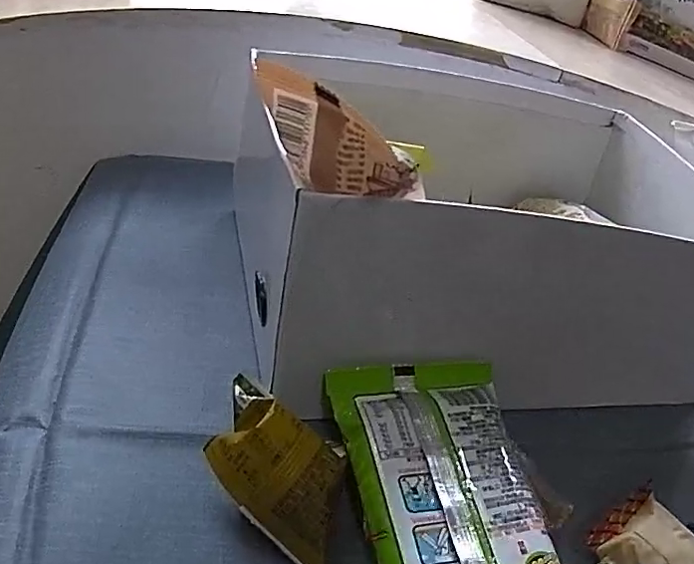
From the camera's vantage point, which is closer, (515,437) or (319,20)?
(515,437)

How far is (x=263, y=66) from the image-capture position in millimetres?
222

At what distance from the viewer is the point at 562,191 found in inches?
18.80

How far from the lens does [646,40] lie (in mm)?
758

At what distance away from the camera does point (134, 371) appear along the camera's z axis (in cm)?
29.3

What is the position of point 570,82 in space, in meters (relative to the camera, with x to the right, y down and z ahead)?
(0.189, -0.185, 0.495)

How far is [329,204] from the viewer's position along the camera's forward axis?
218 mm

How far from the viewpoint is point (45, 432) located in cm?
25.3

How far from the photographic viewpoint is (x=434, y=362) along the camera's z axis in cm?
27.9

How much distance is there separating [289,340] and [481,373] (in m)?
0.09

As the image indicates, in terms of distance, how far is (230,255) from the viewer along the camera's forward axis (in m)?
0.39

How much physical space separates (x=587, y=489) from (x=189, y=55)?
415 millimetres

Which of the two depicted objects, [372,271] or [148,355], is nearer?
[372,271]

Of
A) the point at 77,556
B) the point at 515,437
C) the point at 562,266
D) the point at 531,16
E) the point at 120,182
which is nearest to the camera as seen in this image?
the point at 77,556

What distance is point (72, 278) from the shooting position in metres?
0.35

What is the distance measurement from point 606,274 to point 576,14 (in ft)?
2.31

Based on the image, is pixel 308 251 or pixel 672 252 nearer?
pixel 308 251

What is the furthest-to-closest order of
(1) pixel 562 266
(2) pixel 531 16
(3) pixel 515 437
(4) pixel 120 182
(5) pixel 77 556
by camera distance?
(2) pixel 531 16 > (4) pixel 120 182 > (3) pixel 515 437 > (1) pixel 562 266 > (5) pixel 77 556

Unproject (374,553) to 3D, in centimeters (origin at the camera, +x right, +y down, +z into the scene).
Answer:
(1.1, 11.0, 23.2)

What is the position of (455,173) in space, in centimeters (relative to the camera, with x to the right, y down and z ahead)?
(7.9, -8.3, 45.2)

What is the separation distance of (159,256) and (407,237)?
20.1 cm

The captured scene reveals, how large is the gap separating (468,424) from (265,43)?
1.134ft

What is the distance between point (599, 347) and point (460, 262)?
107 millimetres
